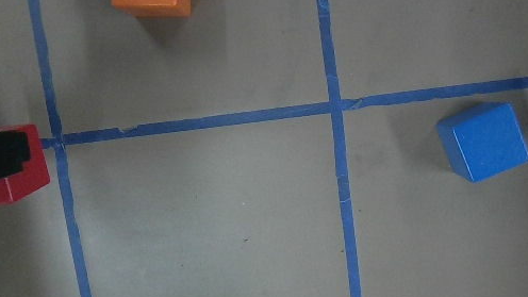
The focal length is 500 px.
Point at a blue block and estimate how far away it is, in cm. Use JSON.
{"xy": [483, 141], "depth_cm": 38.4}
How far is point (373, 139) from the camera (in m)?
0.43
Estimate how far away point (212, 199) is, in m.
0.44
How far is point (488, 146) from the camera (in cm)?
38.5
